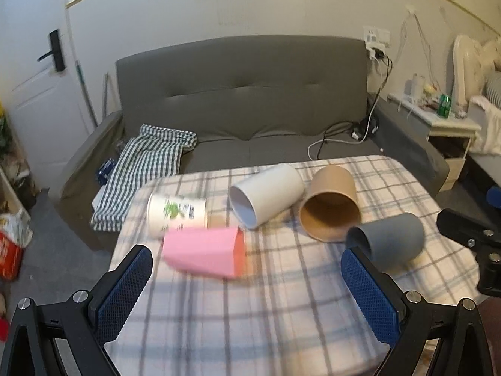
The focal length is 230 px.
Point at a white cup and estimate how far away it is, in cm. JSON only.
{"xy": [257, 198], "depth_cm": 30.9}
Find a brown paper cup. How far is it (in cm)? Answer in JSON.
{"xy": [330, 210], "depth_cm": 35.7}
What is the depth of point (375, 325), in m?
0.066
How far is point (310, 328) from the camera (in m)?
0.215
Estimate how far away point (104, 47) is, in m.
0.840
